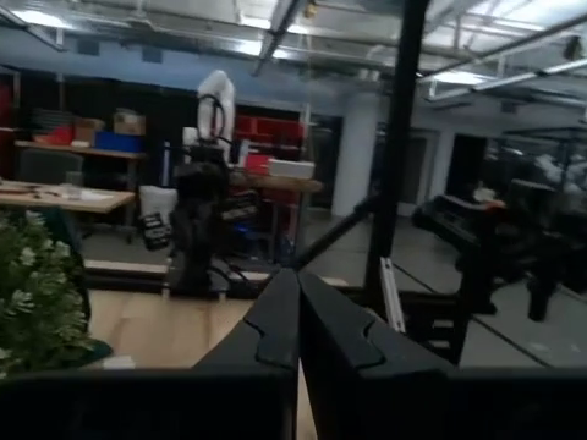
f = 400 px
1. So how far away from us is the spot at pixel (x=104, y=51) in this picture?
approx. 4797 mm
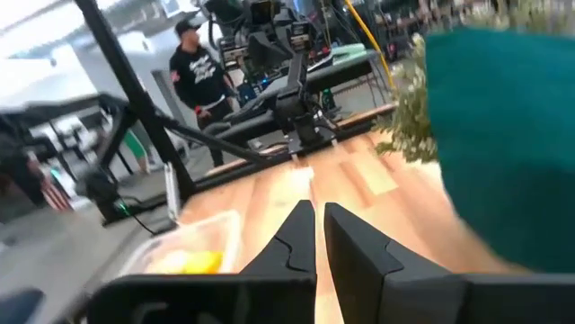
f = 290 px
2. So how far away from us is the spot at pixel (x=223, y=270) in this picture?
approx. 362 mm
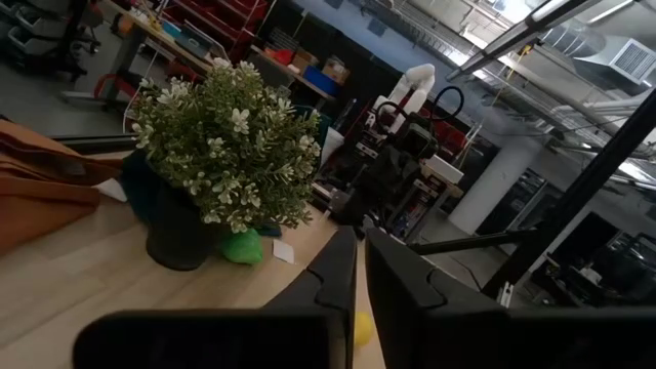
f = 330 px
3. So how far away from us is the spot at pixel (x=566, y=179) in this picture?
approx. 5054 mm
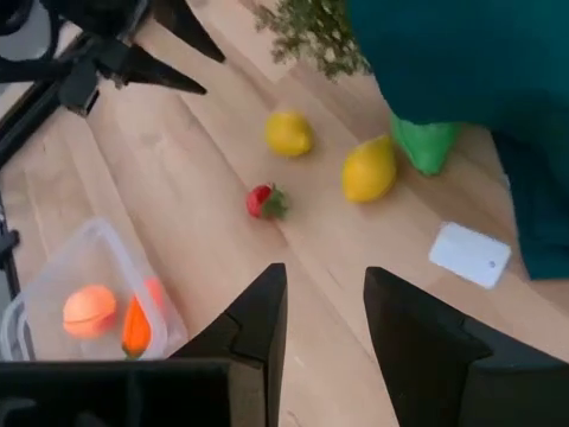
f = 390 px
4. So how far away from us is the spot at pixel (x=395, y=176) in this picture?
approx. 313 mm
